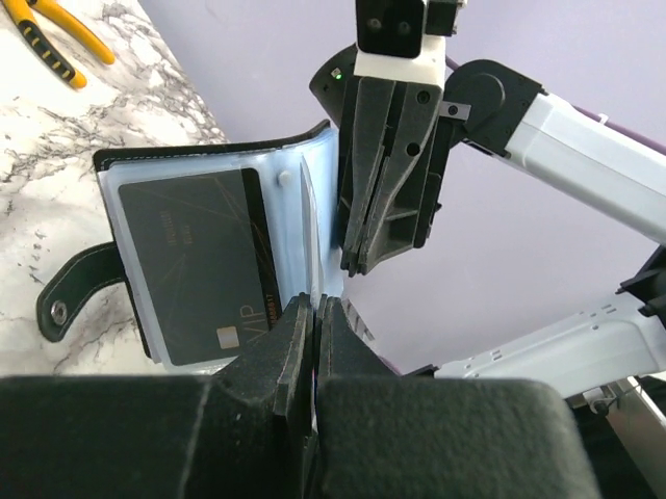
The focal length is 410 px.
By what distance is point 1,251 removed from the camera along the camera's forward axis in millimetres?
241

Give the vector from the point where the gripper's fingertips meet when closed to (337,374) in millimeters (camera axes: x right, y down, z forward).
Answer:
(7, 4, -73)

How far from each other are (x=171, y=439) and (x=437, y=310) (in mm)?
701

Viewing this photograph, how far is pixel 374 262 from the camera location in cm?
22.2

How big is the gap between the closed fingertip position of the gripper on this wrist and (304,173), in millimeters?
53

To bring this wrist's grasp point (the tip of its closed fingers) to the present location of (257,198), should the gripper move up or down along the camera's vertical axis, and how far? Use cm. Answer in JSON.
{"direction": "up", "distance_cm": 4.2}

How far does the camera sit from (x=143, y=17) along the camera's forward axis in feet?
1.776

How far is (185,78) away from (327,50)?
204 millimetres

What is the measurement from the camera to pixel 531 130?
0.302 meters

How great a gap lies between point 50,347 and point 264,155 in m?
0.189

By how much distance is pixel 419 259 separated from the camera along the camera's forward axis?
2.207ft

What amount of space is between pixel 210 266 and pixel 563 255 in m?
0.611

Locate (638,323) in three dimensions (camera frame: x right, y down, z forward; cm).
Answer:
(24.2, 5.6, 32.4)

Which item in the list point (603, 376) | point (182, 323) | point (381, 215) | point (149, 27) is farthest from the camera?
point (149, 27)

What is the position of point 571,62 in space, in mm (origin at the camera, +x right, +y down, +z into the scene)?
(305, -248, 522)

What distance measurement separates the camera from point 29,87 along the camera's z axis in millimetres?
317

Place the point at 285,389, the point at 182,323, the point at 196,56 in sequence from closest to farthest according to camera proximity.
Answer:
the point at 285,389
the point at 182,323
the point at 196,56

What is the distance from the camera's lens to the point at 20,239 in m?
0.254

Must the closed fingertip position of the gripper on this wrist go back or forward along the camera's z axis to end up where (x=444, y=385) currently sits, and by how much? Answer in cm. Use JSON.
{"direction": "back", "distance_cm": 11.6}

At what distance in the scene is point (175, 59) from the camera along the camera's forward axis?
0.572m

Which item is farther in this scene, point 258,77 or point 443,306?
point 443,306

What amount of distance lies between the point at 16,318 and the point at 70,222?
8.6 centimetres

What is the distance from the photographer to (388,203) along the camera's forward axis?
0.714 feet

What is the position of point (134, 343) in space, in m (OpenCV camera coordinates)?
(-0.147, 0.065, 0.295)

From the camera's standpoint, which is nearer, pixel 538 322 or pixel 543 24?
pixel 543 24

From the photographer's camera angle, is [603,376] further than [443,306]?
No

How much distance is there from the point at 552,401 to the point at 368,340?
71.2 centimetres
